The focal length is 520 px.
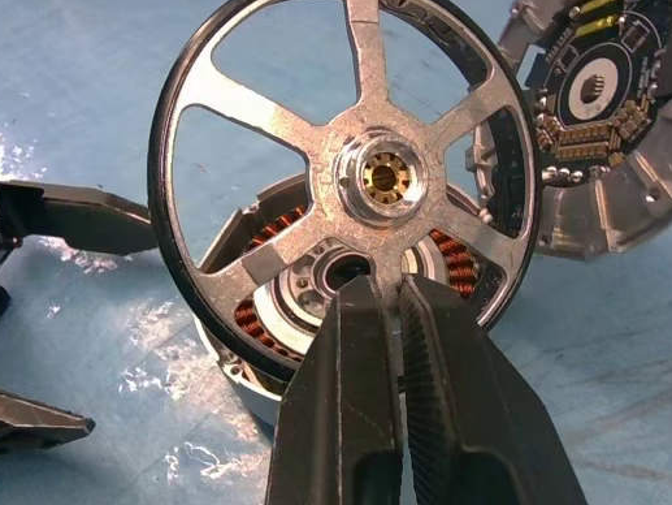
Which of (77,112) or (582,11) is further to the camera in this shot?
(77,112)

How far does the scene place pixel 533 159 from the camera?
0.124 m

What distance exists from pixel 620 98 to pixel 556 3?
0.130 feet

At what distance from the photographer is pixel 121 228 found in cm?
19.4

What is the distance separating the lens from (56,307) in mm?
208

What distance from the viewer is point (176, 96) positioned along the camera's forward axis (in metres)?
0.091

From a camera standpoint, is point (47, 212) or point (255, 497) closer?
point (255, 497)

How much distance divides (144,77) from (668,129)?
29.1 cm

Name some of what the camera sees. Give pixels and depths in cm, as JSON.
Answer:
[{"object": "rotor", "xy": [308, 139], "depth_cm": 9.7}]

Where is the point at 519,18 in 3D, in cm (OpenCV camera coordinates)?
(5.8, -7.4, 16.0)

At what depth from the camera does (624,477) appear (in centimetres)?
14.4

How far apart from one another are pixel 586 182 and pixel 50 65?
353mm

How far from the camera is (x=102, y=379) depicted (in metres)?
0.184

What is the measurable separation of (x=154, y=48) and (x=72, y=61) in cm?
5.9

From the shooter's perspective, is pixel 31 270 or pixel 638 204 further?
pixel 31 270

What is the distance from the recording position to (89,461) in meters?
0.165

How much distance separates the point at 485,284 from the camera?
0.395 feet

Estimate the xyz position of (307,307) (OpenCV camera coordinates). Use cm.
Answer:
(-0.8, 1.6, 15.1)
